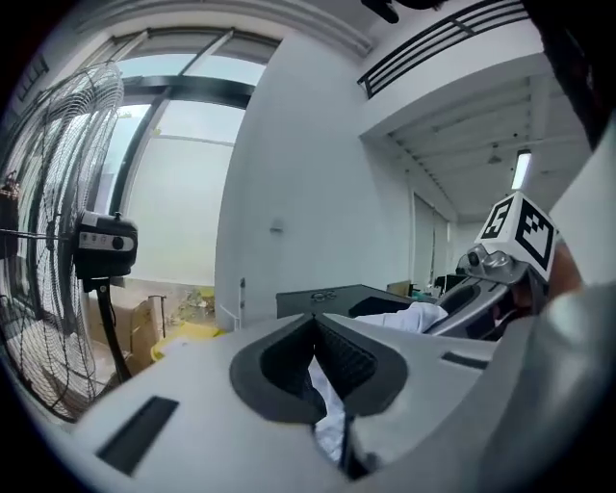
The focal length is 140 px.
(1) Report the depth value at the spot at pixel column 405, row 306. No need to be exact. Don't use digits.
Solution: fifty-two centimetres
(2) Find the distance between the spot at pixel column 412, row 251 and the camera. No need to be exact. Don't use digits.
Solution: one hundred eighty-four centimetres
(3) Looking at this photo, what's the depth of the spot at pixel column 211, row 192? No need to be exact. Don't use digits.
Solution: one hundred centimetres
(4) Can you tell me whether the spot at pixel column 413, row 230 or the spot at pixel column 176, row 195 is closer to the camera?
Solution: the spot at pixel column 176, row 195
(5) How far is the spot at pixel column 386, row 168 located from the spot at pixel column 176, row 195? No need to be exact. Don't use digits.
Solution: two hundred twenty-one centimetres
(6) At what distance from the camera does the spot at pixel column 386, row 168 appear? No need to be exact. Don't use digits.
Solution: one hundred fifty-nine centimetres
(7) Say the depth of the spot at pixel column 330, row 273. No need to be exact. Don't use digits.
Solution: one hundred sixteen centimetres
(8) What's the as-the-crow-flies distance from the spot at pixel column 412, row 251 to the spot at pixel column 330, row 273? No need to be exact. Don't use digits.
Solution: one hundred forty-nine centimetres
